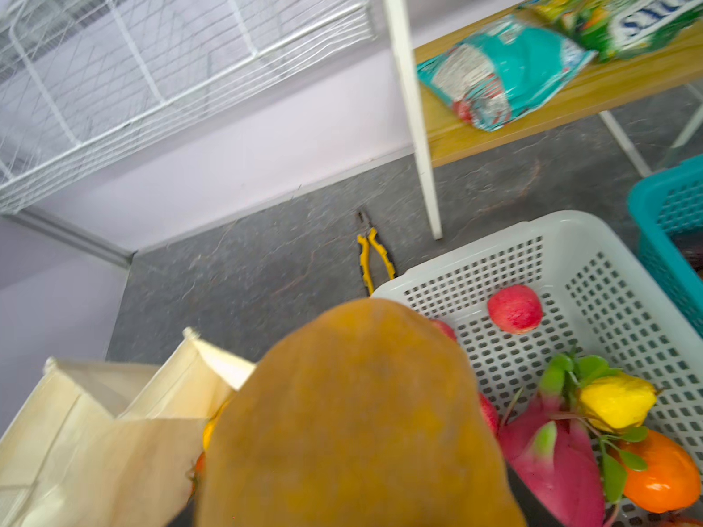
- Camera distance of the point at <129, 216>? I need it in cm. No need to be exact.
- 68 cm.
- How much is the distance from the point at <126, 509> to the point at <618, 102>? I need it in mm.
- 617 mm.
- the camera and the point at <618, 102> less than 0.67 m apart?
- Yes.
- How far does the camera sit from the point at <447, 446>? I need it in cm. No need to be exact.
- 7 cm.
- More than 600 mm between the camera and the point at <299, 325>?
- No.
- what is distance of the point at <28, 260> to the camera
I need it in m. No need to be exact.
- 0.63 m.
